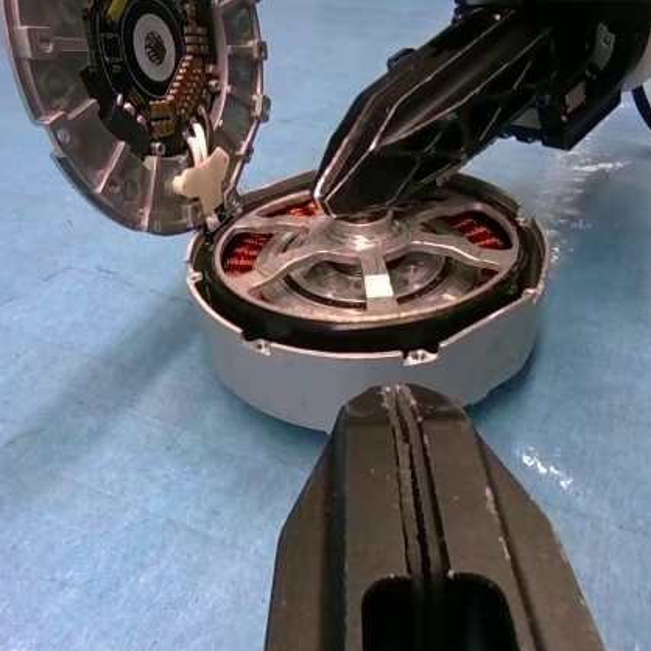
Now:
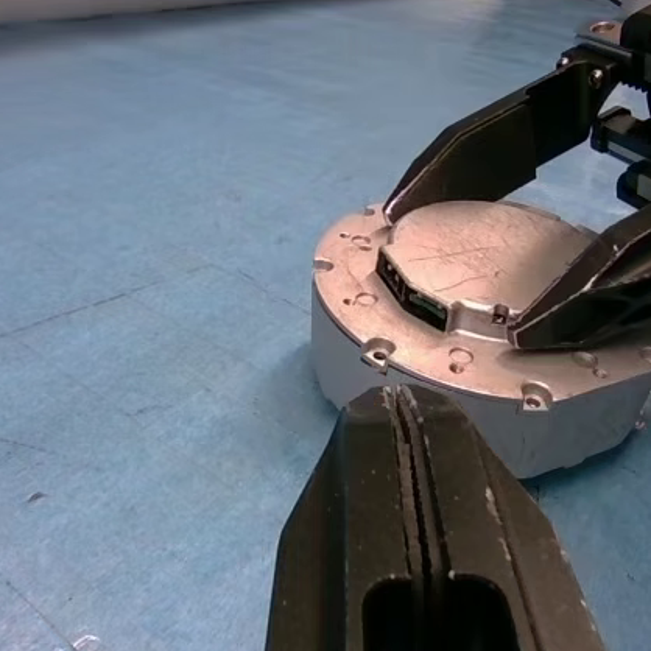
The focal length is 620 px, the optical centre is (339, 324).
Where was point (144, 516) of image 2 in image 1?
[27, 551]
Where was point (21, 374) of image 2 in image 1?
out of view
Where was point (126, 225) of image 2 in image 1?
out of view
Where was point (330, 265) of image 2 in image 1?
moved
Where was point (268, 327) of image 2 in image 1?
[136, 322]
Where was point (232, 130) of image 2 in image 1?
hidden
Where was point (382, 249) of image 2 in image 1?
moved
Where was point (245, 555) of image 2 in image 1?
[138, 565]
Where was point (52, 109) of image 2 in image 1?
out of view
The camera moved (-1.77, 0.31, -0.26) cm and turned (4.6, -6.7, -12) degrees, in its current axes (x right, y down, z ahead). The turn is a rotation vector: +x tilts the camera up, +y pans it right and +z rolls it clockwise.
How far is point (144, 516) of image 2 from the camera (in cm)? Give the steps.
Match in image 1: (27, 551)
Lens distortion: small
Without the rotation = (27, 551) rotated by (-4.6, 6.7, 12) degrees = (62, 533)
Parallax in x = 62 - 144 = -82 px
Pixels from centre = 62 - 339 = -277 px
Depth = (focal length × move right - pixels from centre × move ahead) / parallax = (620 × (-1.77) - (-277) × (-0.26)) / (-82) = (-1097.4 - 72.02) / (-82) = -1169.42 / (-82) = 14.3 cm
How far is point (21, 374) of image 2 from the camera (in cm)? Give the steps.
Match in image 1: out of view, so can't triangulate
Estimated depth ≈ 17.2 cm
